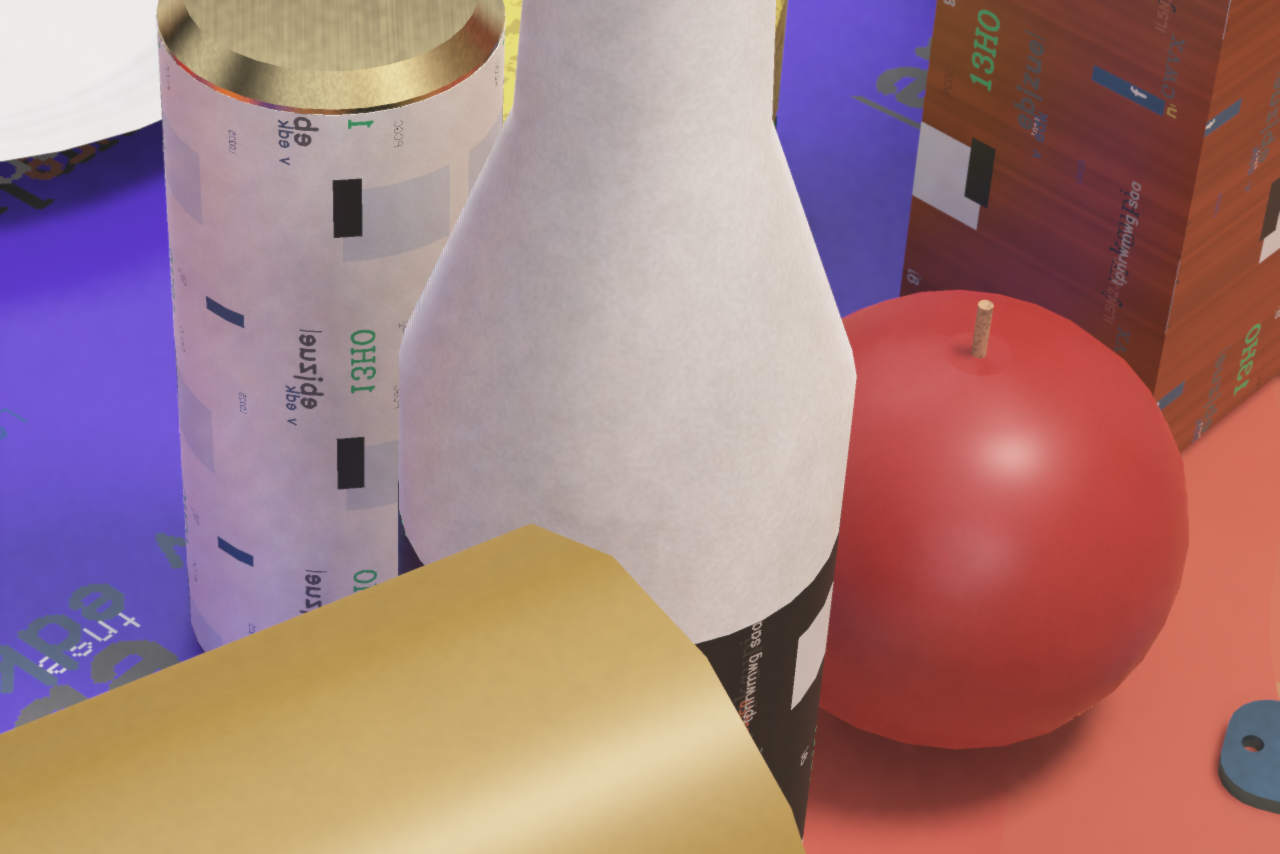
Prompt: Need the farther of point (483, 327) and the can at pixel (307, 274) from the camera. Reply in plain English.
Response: Seen from the camera, of point (483, 327) and the can at pixel (307, 274) the further one is the can at pixel (307, 274).

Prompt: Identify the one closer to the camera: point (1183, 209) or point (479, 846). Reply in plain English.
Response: Comparing point (1183, 209) with point (479, 846), the nearer to the camera is point (479, 846).

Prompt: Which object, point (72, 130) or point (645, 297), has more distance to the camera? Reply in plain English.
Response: Depth comparison of point (72, 130) and point (645, 297): the farther is point (72, 130).

